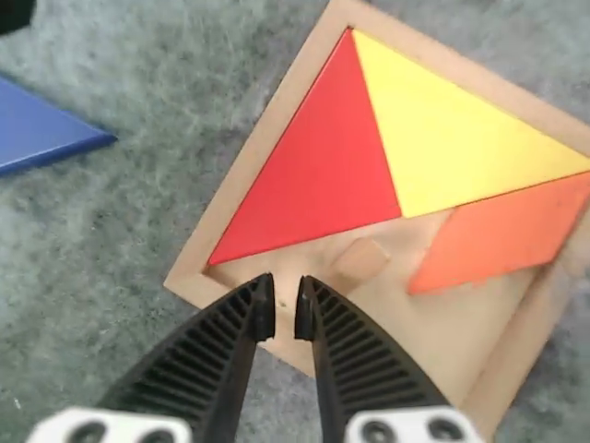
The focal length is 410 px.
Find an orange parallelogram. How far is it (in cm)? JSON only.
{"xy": [503, 234], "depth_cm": 14.3}
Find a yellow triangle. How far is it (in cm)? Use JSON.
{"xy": [453, 139], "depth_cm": 14.5}
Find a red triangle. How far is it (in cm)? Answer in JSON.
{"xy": [314, 184], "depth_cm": 14.5}
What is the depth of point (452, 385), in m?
0.146
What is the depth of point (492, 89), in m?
0.146
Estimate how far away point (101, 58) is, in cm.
16.0
